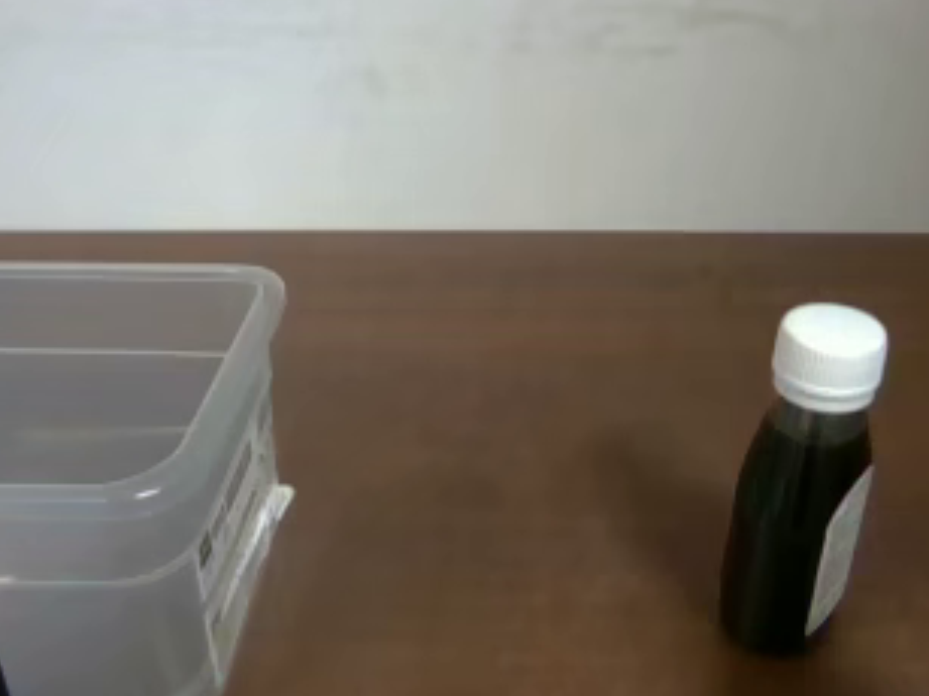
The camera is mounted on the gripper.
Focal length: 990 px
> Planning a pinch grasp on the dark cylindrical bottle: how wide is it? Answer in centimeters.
3.7
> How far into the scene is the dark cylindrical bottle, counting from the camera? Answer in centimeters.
28.6
